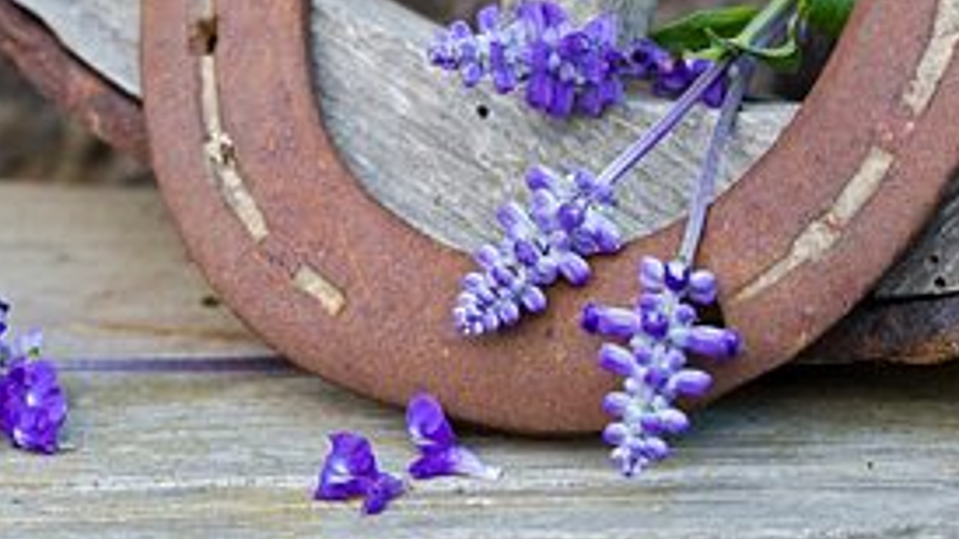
<question>Planning a pinch grasp: is the purple blossom cluster located at <554, 57> narrower than the 40 mm finger gap? Answer in JSON.</question>
<answer>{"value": true}</answer>
<question>Planning a pinch grasp: is the lavender flower located at <656, 358> narrower than the 40 mm finger gap? Answer in JSON.</question>
<answer>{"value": true}</answer>
<question>Depth to the lavender flower located at <656, 358>, please. (Unit: mm) Answer in JSON.</question>
<answer>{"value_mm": 484}</answer>
